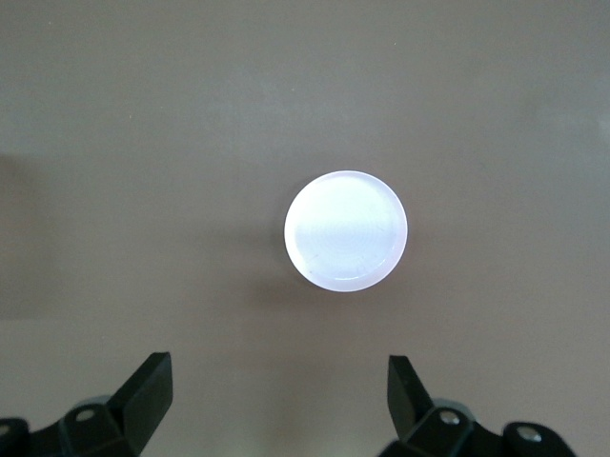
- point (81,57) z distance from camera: 20.6 in
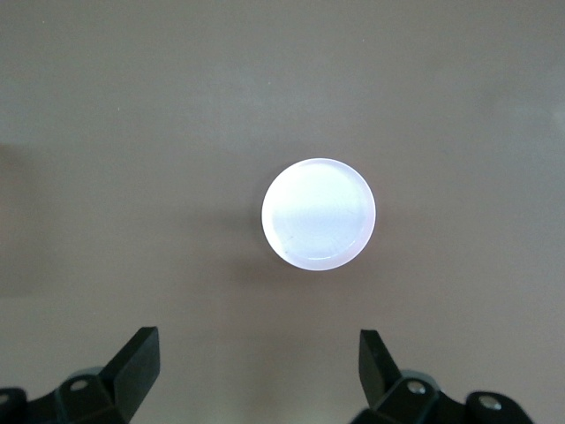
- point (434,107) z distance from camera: 21.6 in
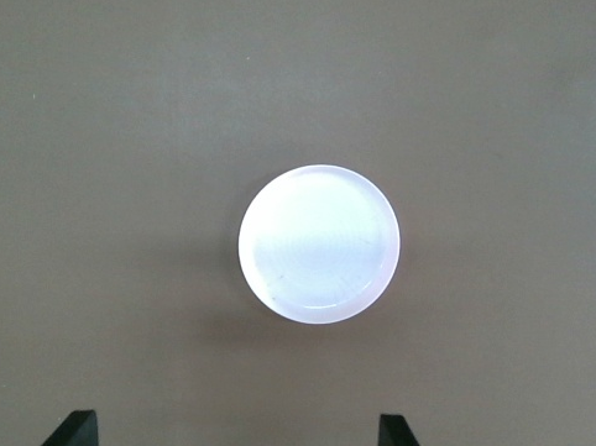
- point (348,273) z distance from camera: 22.4 in
